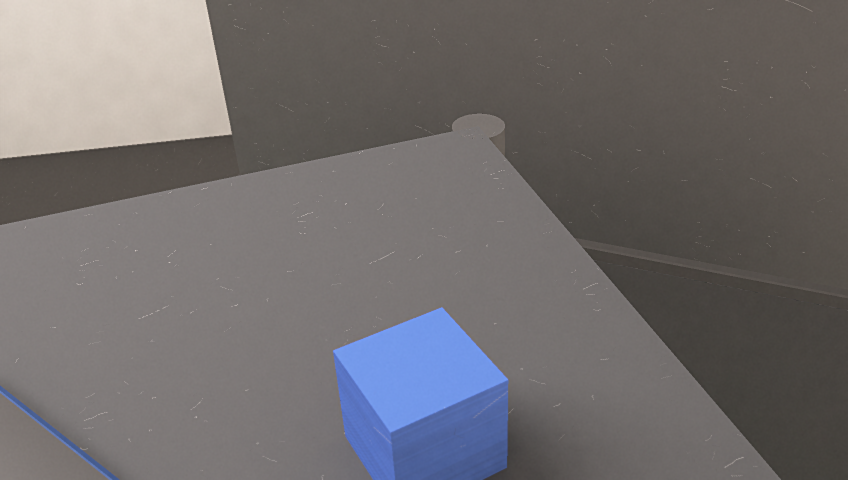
Depth to the block at [423, 402], please. A rough figure will do.
Answer: The range from the camera to the block at [423, 402] is 180mm.
Camera distance of the spot at pixel [313, 258]? A rough figure will do.
Answer: The image puts the spot at pixel [313, 258] at a depth of 271mm.
Tell me the distance from the camera to the spot at pixel [556, 194]. A rough figure will do.
Answer: The spot at pixel [556, 194] is at a depth of 738mm.
